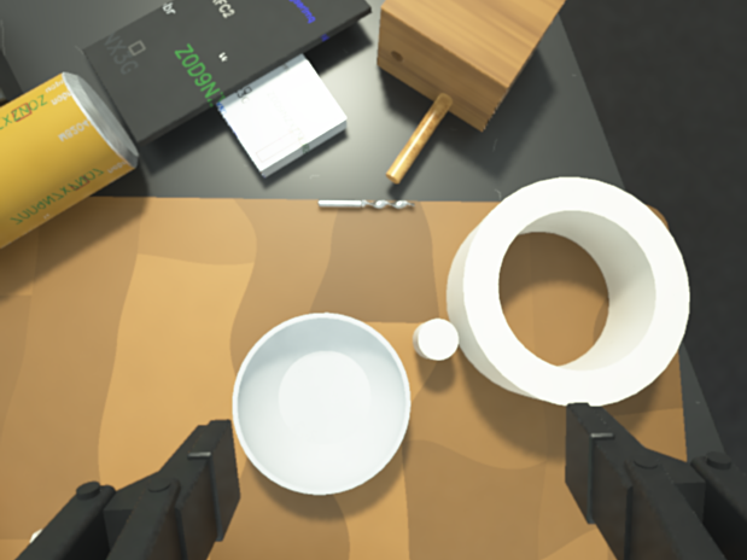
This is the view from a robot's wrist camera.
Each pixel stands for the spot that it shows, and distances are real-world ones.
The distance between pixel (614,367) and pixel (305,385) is 0.15 m.
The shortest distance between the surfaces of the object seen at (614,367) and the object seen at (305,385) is 0.03 m.
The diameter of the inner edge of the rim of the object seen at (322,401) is 0.08 m.
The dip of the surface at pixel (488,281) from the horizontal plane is 0°.
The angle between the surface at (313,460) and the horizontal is 49°.
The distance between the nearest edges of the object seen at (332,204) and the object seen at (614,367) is 0.03 m.
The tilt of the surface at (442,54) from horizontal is 89°.
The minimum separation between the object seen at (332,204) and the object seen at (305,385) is 0.06 m.
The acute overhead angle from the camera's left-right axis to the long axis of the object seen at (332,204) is 0°.
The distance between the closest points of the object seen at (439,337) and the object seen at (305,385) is 0.01 m.
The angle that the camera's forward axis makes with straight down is 8°.
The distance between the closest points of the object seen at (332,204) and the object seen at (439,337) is 0.06 m.
